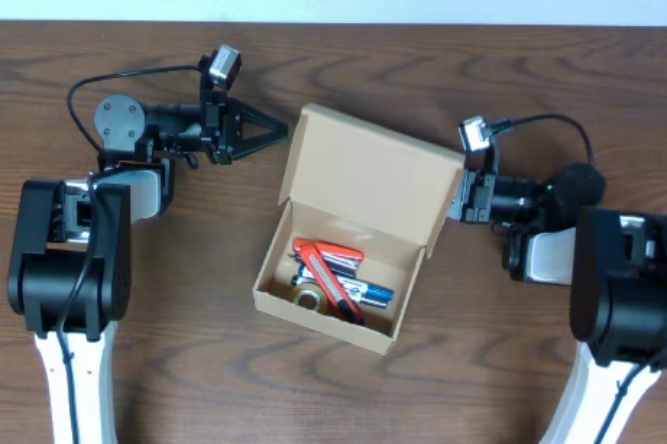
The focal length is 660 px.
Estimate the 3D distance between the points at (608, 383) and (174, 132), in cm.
54.0
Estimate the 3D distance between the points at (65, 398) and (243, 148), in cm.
35.5
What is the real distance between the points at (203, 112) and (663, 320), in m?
0.519
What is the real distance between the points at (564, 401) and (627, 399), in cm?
6.3
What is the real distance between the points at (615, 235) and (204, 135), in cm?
44.7
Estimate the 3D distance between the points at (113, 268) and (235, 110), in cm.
30.0
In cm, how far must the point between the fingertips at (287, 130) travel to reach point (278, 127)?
1.2
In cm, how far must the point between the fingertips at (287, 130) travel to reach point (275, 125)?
1.7
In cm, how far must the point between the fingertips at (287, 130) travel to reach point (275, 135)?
1.7
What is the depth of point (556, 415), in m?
0.666
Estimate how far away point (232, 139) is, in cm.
79.4
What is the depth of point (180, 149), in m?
0.812
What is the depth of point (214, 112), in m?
0.780
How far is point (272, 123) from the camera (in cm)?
81.1
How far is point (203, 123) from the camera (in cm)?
76.8
